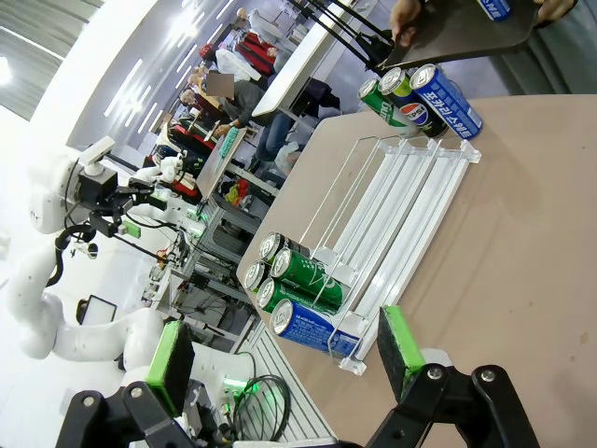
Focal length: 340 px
the surface at column 48, row 194 or the surface at column 451, row 334 nearer to camera
The surface at column 451, row 334.
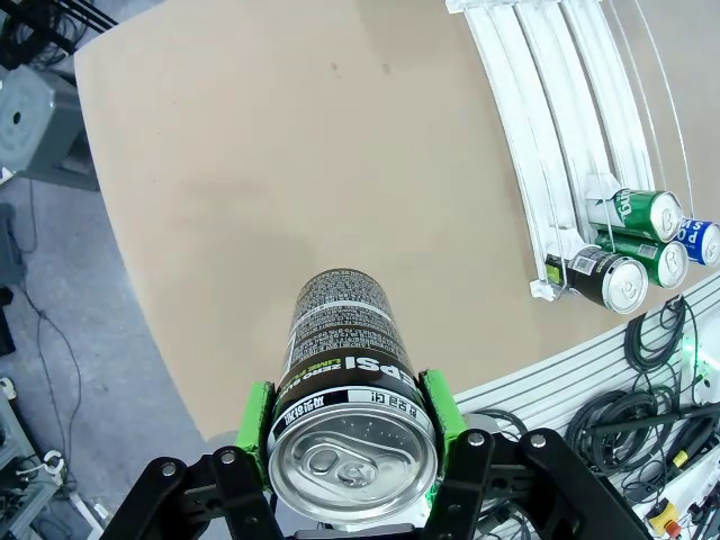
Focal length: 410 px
the can @ column 343, row 336 or the surface at column 253, row 272 nearer to camera
The can @ column 343, row 336.
